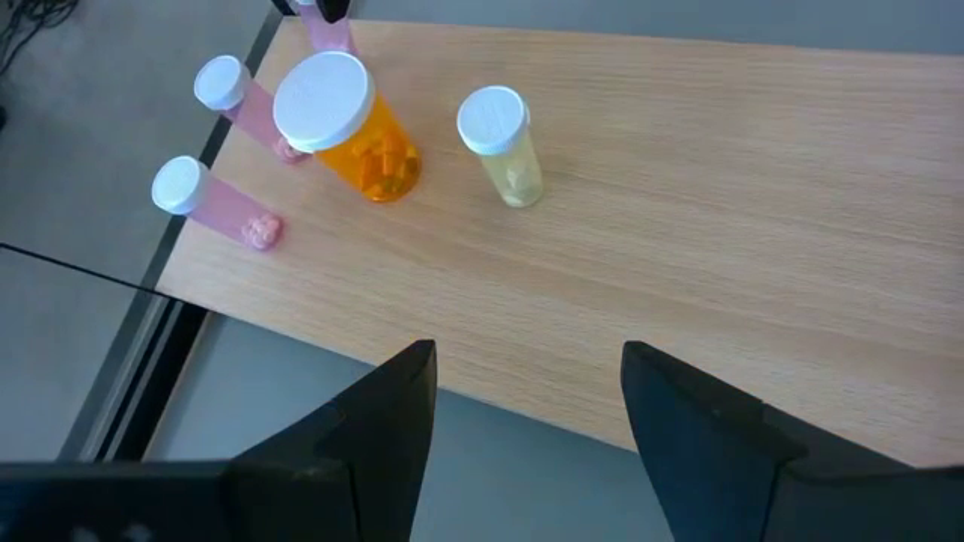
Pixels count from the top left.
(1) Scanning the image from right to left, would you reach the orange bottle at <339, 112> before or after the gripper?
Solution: after
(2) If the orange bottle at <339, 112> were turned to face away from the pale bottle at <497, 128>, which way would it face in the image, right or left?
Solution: left
